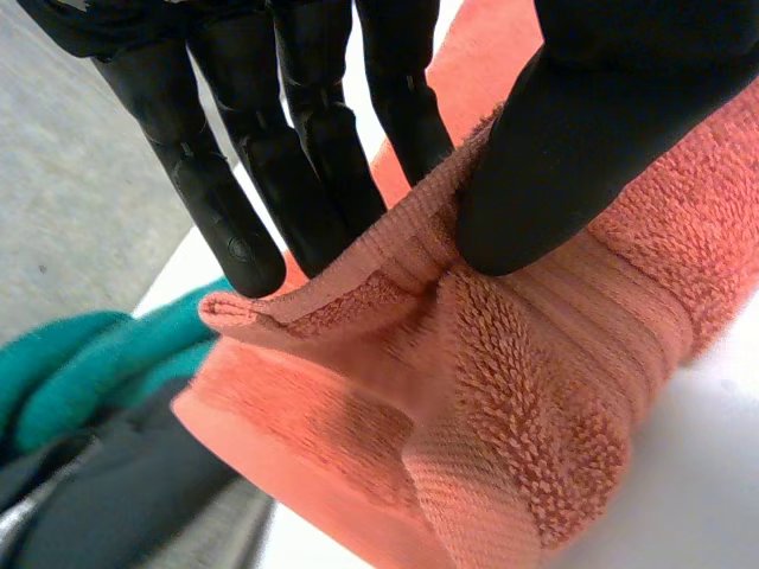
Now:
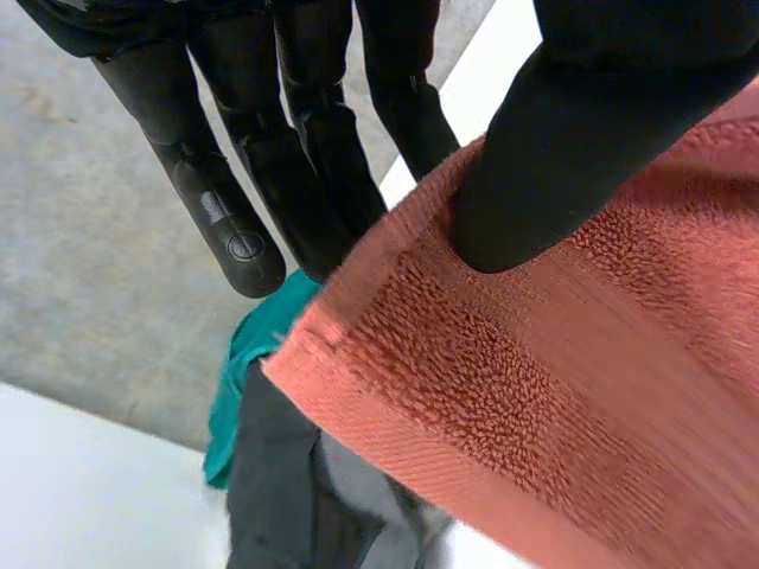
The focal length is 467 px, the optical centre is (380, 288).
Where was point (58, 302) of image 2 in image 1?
out of view
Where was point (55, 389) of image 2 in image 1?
out of view
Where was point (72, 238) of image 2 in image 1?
out of view
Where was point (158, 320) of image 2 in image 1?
out of view
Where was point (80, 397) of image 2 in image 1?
out of view
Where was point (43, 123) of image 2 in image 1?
out of view
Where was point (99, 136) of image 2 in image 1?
out of view
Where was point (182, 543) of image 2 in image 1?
out of view
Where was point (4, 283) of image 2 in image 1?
out of view
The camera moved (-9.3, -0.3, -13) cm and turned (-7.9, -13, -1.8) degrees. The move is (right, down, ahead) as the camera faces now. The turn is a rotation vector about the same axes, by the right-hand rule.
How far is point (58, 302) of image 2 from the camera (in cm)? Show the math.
Match in image 1: out of view, so can't triangulate
Depth ≈ 58.5 cm
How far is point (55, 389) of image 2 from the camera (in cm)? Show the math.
Match in image 1: out of view, so can't triangulate
Depth ≈ 60.5 cm
